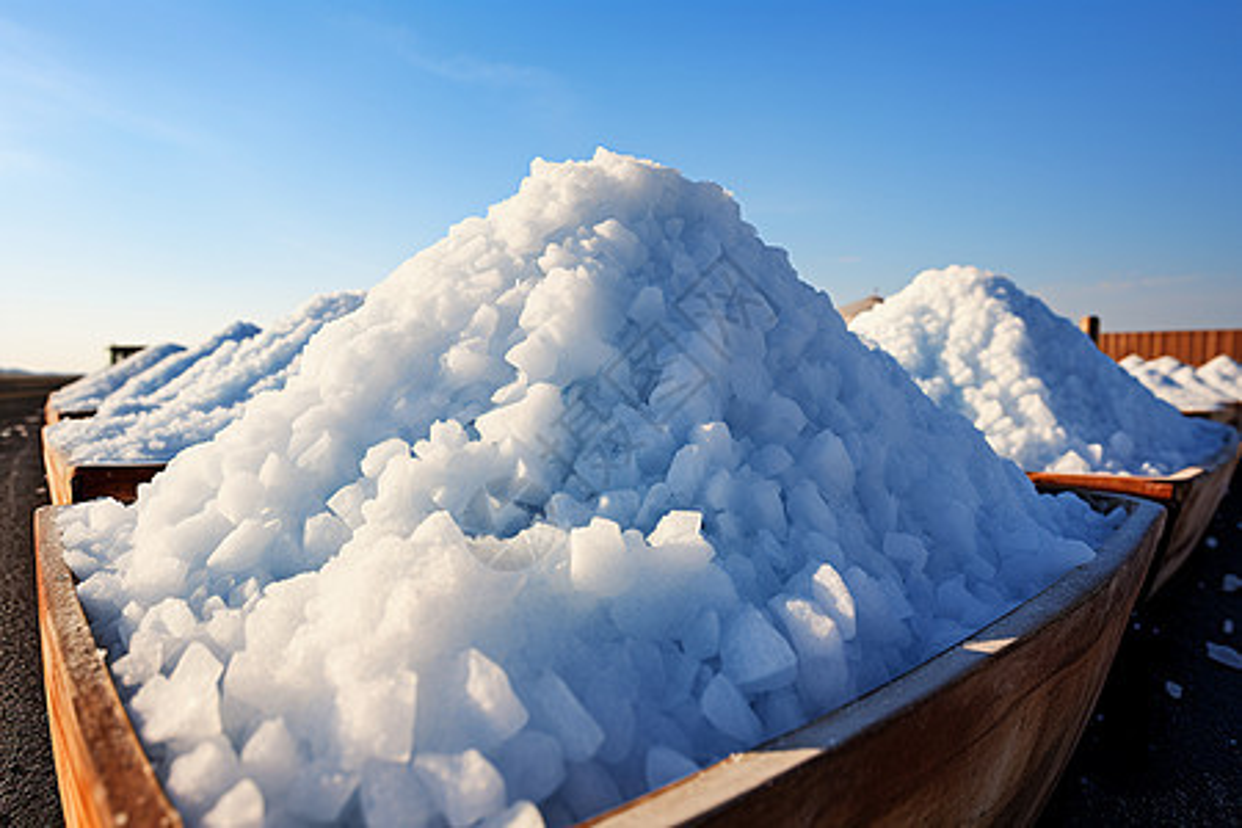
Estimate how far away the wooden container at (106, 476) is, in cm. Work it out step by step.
Edges: (41, 433), (163, 469)
True size ~ 41.8 cm
Apparent size = sqrt((163 - 41)**2 + (469 - 433)**2) = 127 px
Focal length ~ 650 px
Depth = focal length * true size / apparent size = 650 * 41.8 / 127 = 213.9 cm
